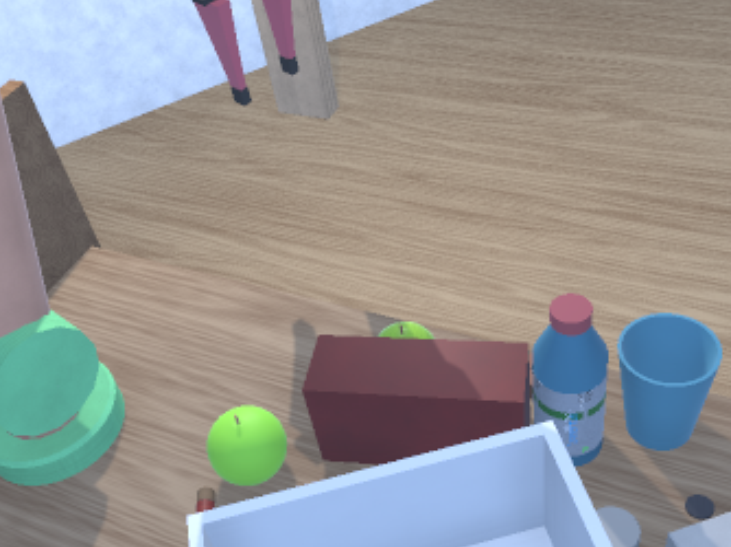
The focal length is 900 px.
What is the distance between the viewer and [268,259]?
239.7cm

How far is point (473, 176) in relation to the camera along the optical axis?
253.1 cm

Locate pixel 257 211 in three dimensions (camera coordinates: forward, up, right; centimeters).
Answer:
(255.9, 17.6, -30.8)

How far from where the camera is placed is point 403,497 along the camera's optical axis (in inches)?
24.74

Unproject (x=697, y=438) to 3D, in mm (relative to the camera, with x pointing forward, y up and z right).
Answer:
(735, -135, 271)

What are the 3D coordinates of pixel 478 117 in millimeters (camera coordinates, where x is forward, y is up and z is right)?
(2742, 471, 340)

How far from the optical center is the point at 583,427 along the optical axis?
69.7 centimetres

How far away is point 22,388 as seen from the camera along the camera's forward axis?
725 mm

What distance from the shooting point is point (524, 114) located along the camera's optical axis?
2715 mm

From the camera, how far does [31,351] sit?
71.8cm

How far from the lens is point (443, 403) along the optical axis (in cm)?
68.6

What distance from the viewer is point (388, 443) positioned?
73.5 centimetres
